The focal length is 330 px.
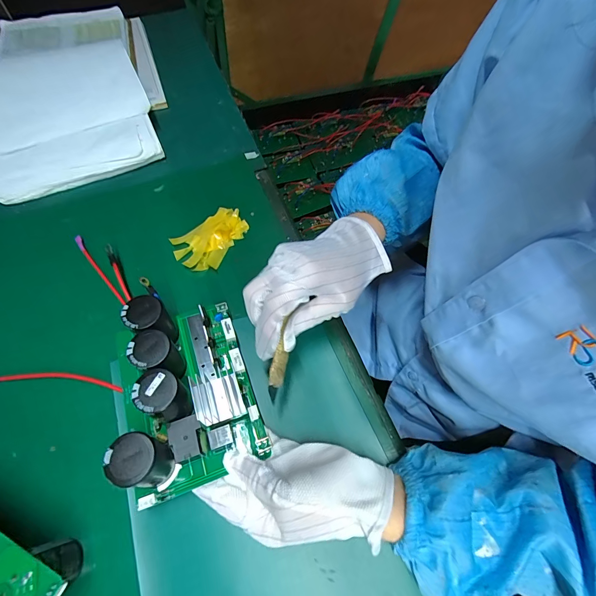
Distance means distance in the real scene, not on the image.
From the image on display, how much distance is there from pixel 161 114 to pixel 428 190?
423mm

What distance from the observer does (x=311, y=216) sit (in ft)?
2.709

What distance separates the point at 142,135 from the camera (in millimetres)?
456

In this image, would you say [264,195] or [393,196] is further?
[264,195]

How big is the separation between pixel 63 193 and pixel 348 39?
79.3 centimetres

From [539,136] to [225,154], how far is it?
39.8 centimetres

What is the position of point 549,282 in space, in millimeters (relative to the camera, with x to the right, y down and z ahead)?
(157, -10, 206)

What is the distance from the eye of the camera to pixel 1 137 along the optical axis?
42.5 centimetres

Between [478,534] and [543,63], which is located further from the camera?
[478,534]

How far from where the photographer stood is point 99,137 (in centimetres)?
44.6

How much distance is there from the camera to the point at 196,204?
0.434m

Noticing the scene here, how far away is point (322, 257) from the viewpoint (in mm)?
281

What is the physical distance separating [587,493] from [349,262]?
0.254 metres

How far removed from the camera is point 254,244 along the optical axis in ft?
1.384

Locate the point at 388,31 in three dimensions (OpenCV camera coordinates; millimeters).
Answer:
(235, -693, 856)

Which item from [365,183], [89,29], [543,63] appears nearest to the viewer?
[543,63]

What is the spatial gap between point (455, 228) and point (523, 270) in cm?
6.7

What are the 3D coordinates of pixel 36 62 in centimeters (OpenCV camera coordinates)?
(-35.5, -31.9, 44.7)

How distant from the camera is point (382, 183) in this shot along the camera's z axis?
1.112 ft

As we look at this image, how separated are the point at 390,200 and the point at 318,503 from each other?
26.8 centimetres

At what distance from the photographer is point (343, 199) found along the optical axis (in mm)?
360

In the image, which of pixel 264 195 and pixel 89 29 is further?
pixel 89 29

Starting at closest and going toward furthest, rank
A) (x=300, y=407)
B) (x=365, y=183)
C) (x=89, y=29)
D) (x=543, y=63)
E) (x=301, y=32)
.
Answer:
(x=543, y=63) < (x=300, y=407) < (x=365, y=183) < (x=89, y=29) < (x=301, y=32)
